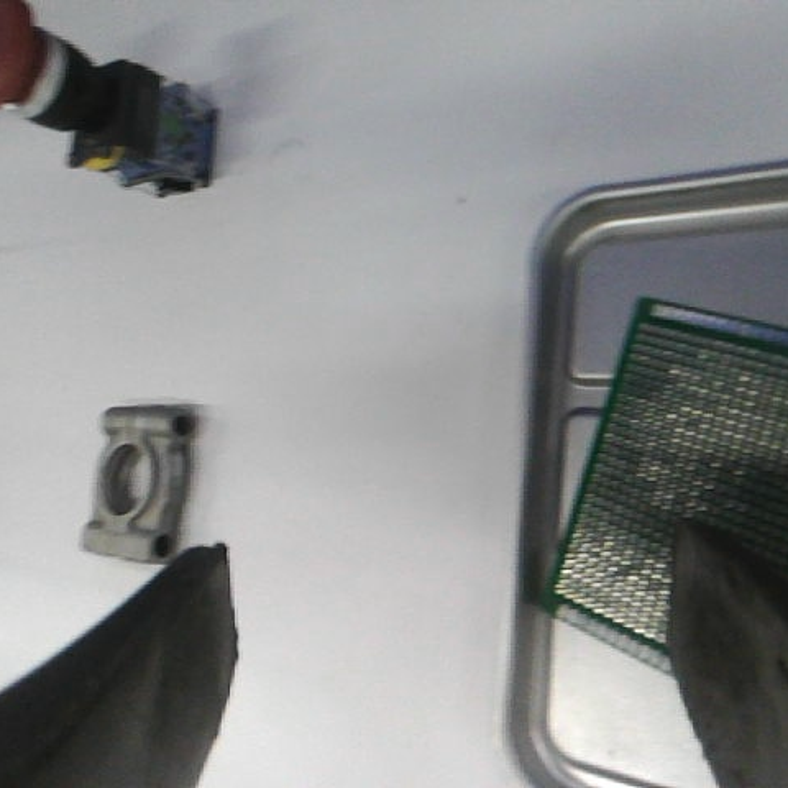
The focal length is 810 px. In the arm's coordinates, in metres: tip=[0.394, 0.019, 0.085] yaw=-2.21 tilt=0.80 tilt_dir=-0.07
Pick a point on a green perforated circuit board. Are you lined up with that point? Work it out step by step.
Green perforated circuit board: at (736, 476)
Spot straight below the gripper: (632, 602)
Gap right in the image ≈ 0.026 m
Gap up in the image ≈ 0.025 m
Image right, in the arm's axes = (cos(yaw), sin(yaw)) = (cos(-2.21), sin(-2.21)) = (-0.597, -0.803)
Image up, in the arm's axes = (-sin(yaw), cos(yaw)) = (0.803, -0.597)
Move = gap right × image right + gap up × image up = 0.026 × (-0.597, -0.803) + 0.025 × (0.803, -0.597) = (0.005, -0.036) m
Goal = tip + move = (0.394, 0.019) + (0.005, -0.036) = (0.399, -0.017) m
Length of the move = √(0.005² + (-0.036)²) = 0.036 m
Lined up (within 0.02 m)? 0.036 ≥ 0.02, so no
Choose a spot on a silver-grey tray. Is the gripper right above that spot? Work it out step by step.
Silver-grey tray: at (547, 329)
Spot straight below the gripper: (632, 602)
Gap right in the image ≈ -0.014 m
Gap up in the image ≈ 0.068 m
Image right, in the arm's axes = (cos(yaw), sin(yaw)) = (cos(-2.21), sin(-2.21)) = (-0.597, -0.803)
Image up, in the arm's axes = (-sin(yaw), cos(yaw)) = (0.803, -0.597)
Move = gap right × image right + gap up × image up = -0.014 × (-0.597, -0.803) + 0.068 × (0.803, -0.597) = (0.063, -0.029) m
Goal = tip + move = (0.394, 0.019) + (0.063, -0.029) = (0.457, -0.010) m
Length of the move = √(0.063² + (-0.029)²) = 0.069 m
Lined up (within 0.02 m)? 0.069 ≥ 0.02, so no
